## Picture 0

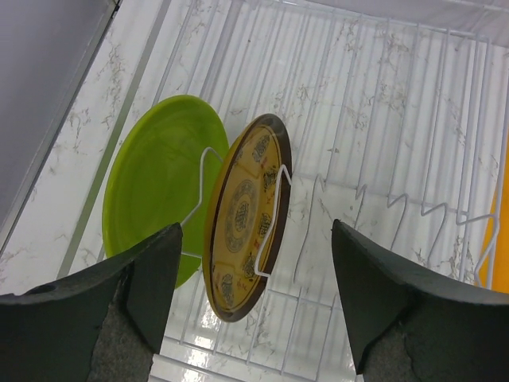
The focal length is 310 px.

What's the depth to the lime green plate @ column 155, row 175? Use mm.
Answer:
About 202 mm.
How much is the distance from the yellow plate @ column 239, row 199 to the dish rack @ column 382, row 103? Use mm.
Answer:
About 207 mm.
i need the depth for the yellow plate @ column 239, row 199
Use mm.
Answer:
About 223 mm.
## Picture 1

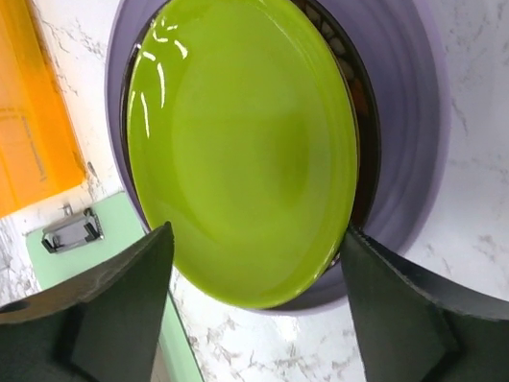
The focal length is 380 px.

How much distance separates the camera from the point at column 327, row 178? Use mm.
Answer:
About 141 mm.
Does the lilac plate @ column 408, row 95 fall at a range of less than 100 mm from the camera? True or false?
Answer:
False.
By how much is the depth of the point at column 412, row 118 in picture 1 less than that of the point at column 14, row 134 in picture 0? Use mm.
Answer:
187 mm.
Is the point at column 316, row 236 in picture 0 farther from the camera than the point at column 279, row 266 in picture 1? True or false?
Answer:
True.
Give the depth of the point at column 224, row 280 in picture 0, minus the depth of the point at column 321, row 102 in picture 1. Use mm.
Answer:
76 mm.
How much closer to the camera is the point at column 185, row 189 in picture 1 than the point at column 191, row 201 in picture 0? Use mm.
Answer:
40 mm.
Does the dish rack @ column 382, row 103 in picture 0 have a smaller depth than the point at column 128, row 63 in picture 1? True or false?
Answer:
False.
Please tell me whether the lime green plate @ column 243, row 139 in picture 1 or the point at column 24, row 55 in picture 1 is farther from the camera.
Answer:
The point at column 24, row 55 in picture 1.
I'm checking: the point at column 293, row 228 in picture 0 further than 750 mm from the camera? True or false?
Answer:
False.
